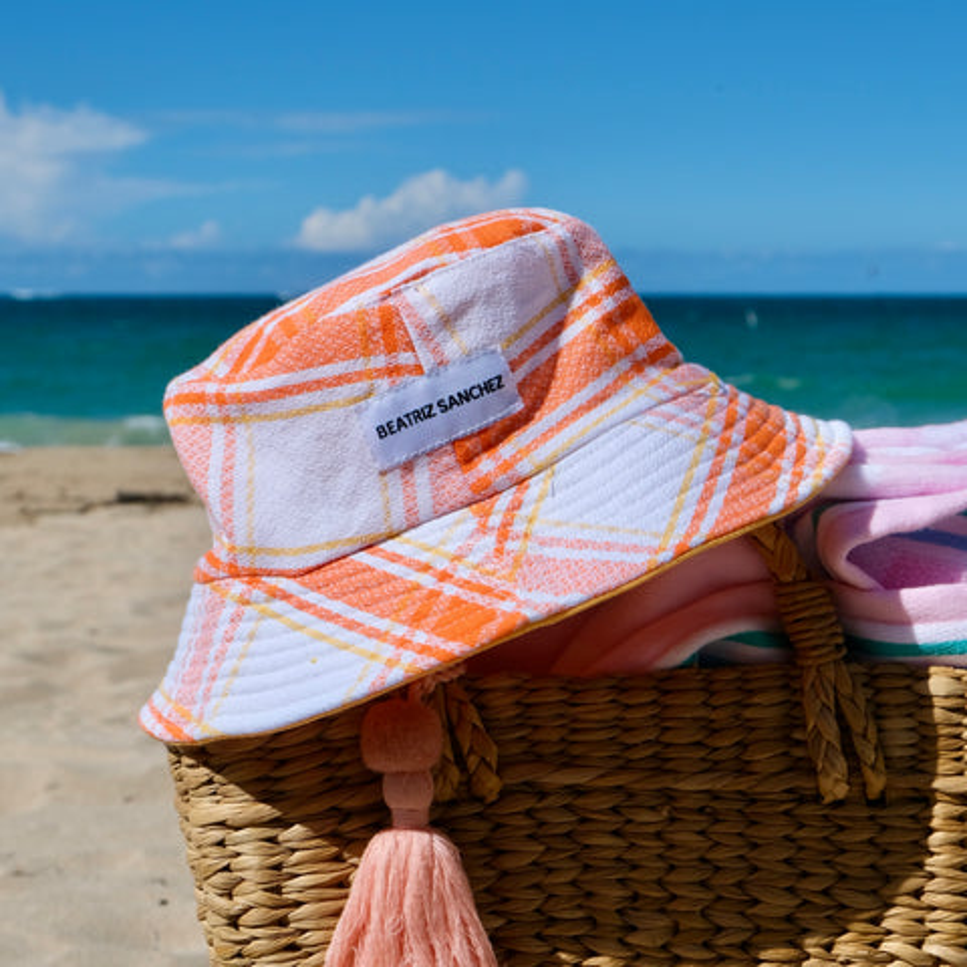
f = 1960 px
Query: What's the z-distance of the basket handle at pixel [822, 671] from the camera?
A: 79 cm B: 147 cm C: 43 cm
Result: A
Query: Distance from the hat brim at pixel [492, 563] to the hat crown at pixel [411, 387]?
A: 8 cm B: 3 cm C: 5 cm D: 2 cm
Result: A
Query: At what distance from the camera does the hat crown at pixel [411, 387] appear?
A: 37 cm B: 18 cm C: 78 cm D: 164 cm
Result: C
